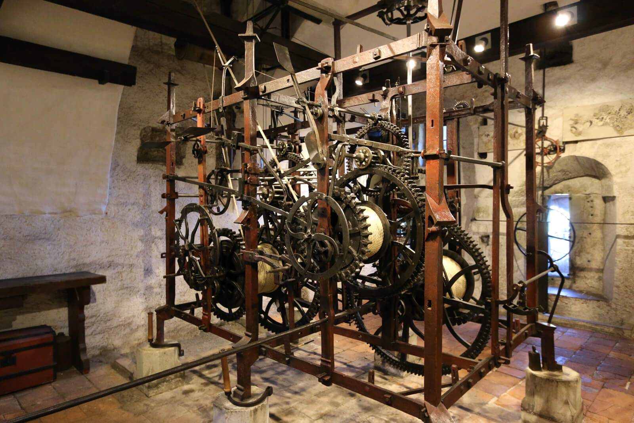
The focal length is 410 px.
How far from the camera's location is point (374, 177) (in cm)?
333

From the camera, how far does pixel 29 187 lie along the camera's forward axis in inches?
162

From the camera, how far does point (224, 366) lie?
8.29 feet

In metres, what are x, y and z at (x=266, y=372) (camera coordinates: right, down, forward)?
(-0.53, 1.68, 4.33)

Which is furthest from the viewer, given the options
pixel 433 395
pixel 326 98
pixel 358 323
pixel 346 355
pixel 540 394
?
pixel 346 355

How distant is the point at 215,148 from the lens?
18.9ft

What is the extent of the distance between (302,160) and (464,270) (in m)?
1.60

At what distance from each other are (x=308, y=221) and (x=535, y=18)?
154 inches

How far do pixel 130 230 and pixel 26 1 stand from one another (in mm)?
2473

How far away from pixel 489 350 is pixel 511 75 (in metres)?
3.81

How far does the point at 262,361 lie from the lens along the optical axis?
15.2ft

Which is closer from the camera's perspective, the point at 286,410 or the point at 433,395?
the point at 433,395

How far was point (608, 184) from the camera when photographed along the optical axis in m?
5.23

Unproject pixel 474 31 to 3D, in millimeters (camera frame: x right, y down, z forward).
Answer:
(1951, -2228, 5121)

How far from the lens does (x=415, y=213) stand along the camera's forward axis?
9.08 feet

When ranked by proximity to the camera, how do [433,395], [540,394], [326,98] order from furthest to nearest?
[540,394] → [326,98] → [433,395]

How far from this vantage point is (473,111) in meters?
3.94

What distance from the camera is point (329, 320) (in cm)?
267

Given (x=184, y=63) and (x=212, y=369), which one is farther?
(x=184, y=63)

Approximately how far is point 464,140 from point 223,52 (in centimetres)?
368

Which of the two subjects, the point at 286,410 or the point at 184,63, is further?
the point at 184,63

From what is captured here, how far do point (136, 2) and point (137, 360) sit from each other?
134 inches

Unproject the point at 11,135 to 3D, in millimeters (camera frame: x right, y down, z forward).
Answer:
(-2893, -721, 3928)
